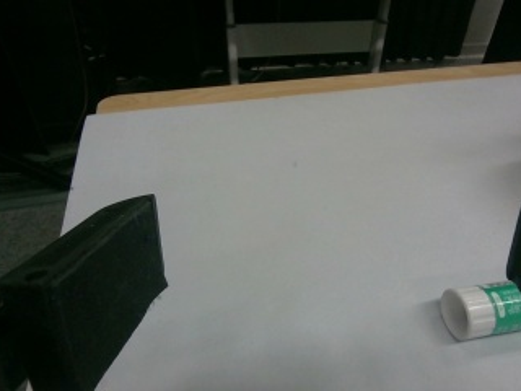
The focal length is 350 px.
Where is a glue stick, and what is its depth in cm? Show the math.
Location: (487, 310)
Edges: (486, 284), (494, 332)
Span in the image = √((494 - 486)² + (332 - 284)²) = 49 px
Actual span ≈ 2.3 cm
Depth = focal length · actual span / span in the image = 350 · 2.3 / 49 = 16.4 cm
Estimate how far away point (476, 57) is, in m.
2.408
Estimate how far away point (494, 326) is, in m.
0.175
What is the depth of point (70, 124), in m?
1.326
